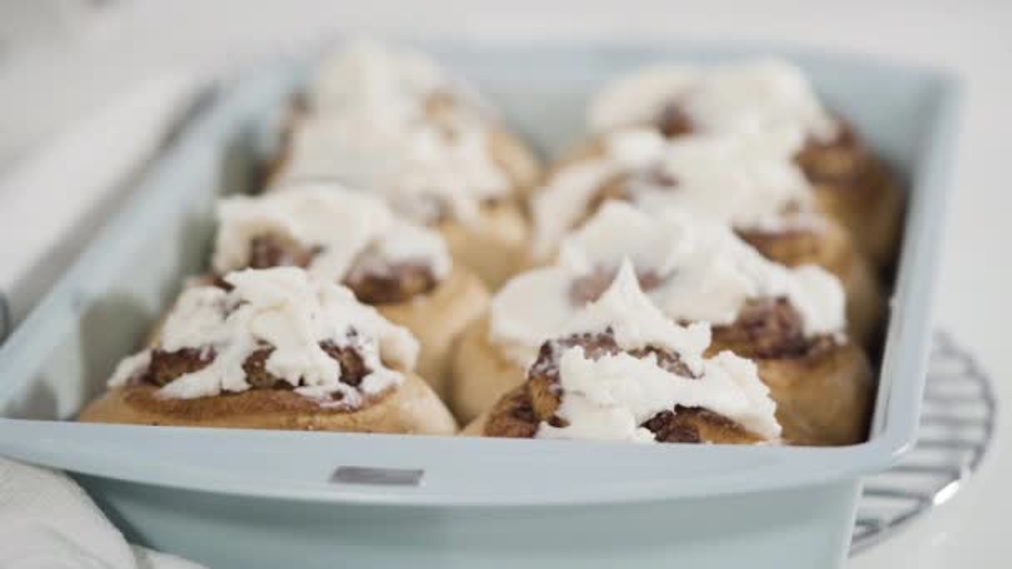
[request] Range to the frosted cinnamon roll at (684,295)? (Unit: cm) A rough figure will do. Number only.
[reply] 49
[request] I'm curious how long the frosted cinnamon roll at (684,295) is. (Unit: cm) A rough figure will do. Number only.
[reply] 9
